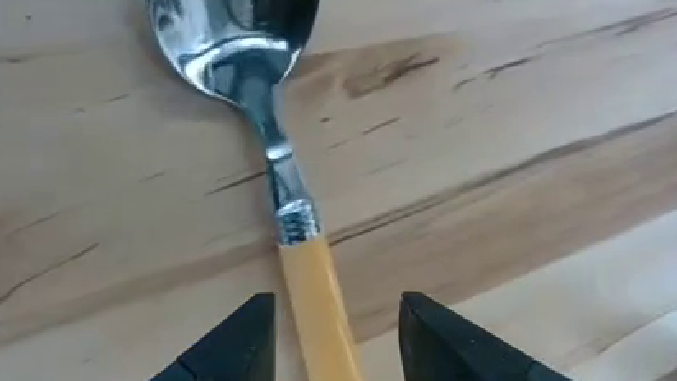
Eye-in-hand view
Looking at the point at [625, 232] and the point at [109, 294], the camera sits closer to the point at [109, 294].
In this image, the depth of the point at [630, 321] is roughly 9.5 inches.
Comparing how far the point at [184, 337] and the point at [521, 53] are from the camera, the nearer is the point at [184, 337].
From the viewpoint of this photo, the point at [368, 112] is 5.9 inches away.
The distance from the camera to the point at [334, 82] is 5.7 inches.
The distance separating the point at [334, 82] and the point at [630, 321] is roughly 7.3 inches.
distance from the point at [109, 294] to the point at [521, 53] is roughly 5.6 inches
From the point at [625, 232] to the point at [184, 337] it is 7.2 inches.
